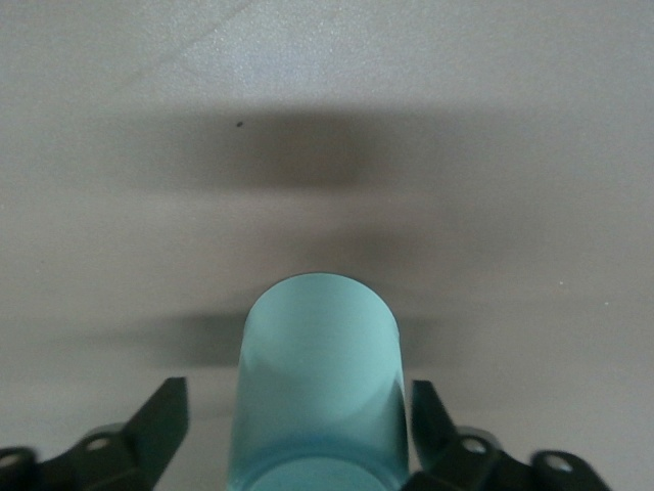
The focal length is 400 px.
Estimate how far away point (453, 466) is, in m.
0.098
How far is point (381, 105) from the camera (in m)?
0.150
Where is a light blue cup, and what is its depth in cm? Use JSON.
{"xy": [319, 427], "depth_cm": 10.6}
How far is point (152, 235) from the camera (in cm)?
16.8
